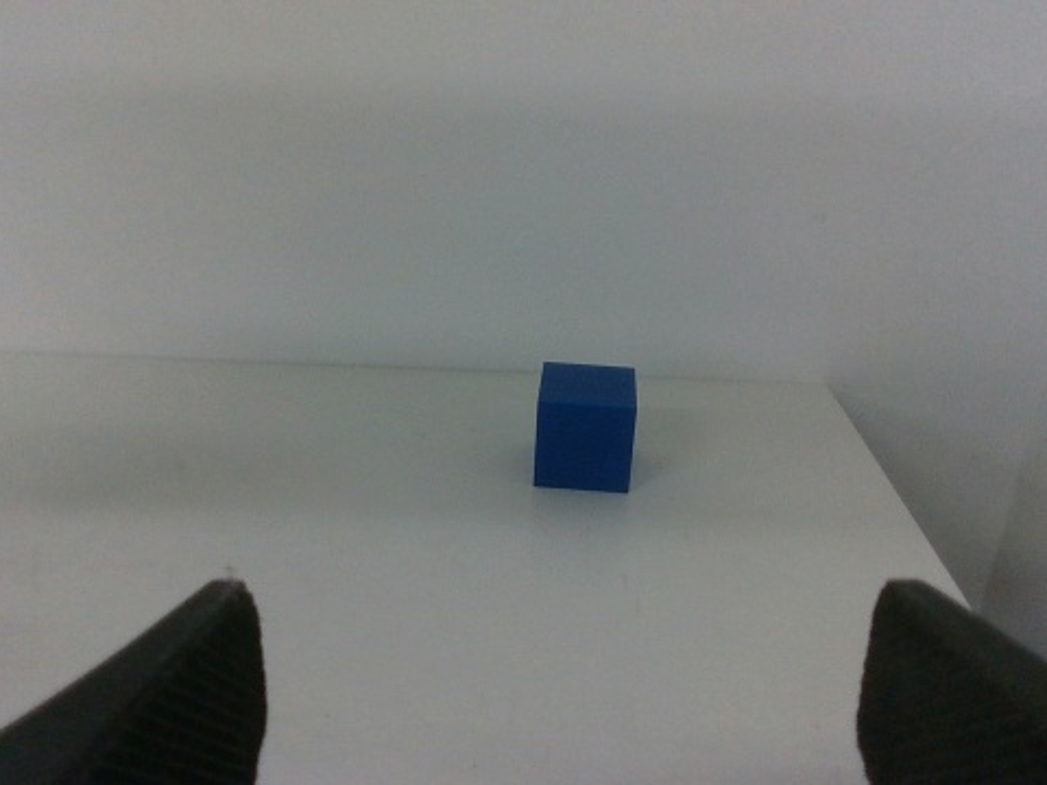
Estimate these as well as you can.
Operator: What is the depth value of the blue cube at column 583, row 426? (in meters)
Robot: 0.498 meters
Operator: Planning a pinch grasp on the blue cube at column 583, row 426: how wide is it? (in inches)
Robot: 1.9 inches
